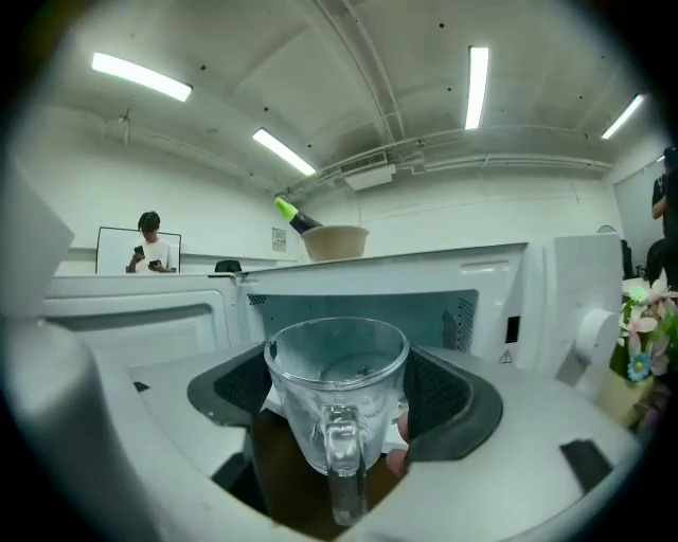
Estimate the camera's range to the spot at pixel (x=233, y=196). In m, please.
The camera is 2.759 m from the spot at pixel (x=233, y=196).
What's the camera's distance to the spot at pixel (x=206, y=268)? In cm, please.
235.8 cm or so.
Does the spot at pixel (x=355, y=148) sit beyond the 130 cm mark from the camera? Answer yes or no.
Yes.
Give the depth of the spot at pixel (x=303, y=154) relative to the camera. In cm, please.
I'd say 284.8 cm.
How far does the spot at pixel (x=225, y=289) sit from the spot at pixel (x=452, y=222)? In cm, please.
Around 356.5 cm, point to point.
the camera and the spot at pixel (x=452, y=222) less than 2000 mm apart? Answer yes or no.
No.
